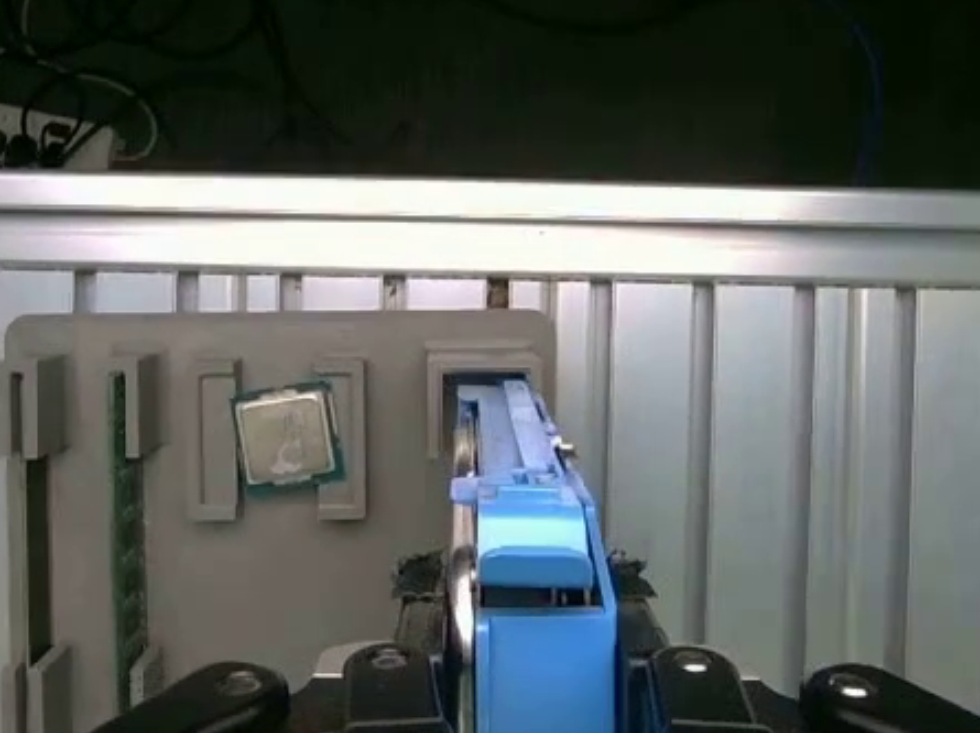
[INFO] the CPU chip near [285, 436] grip opening: 4 cm
[INFO] lens-to-CPU chip near [285, 436] distance: 31 cm
